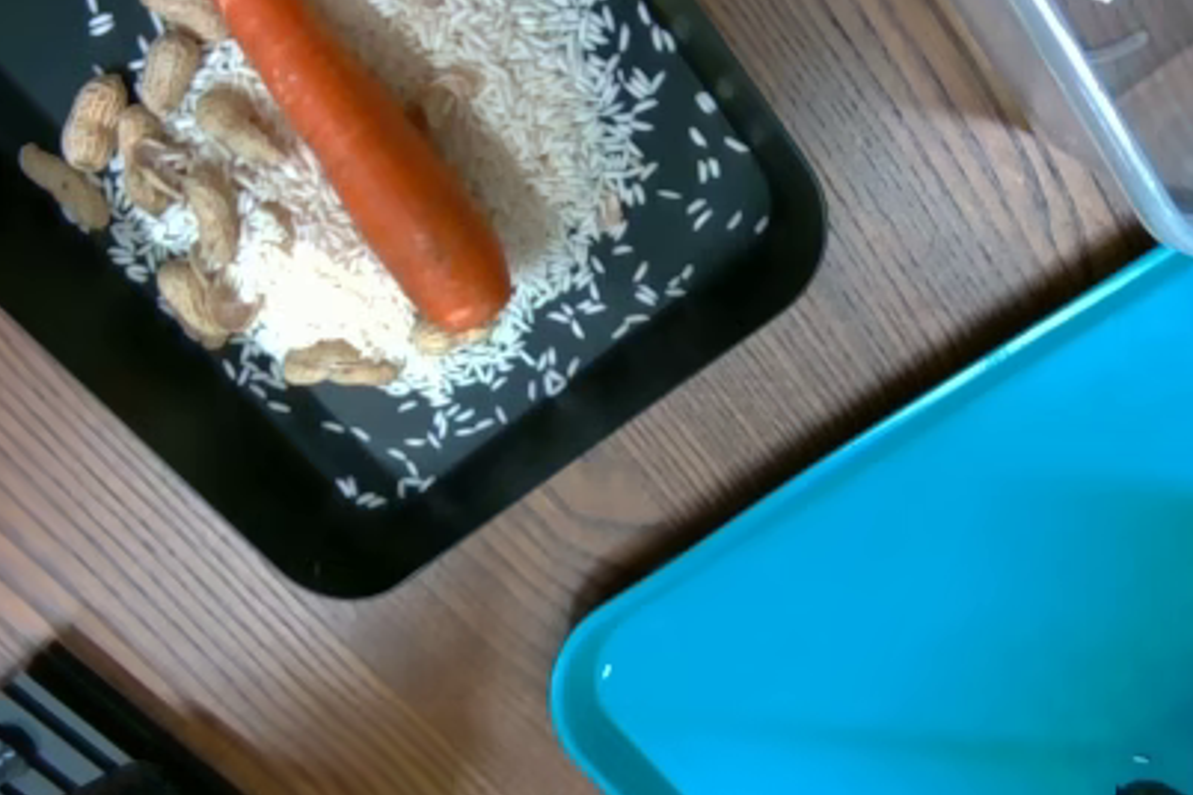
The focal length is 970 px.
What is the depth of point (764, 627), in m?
0.331
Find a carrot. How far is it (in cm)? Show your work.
Location: (419, 220)
Edges: (311, 147), (390, 94)
Apparent size = √((390 - 311)² + (147 - 94)²) = 95 px
Physical size ≈ 2.4 cm
Distance = focal length × physical size / apparent size = 970 × 2.4 / 95 = 24.5 cm
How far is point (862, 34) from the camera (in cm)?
25.4
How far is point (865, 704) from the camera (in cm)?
34.4
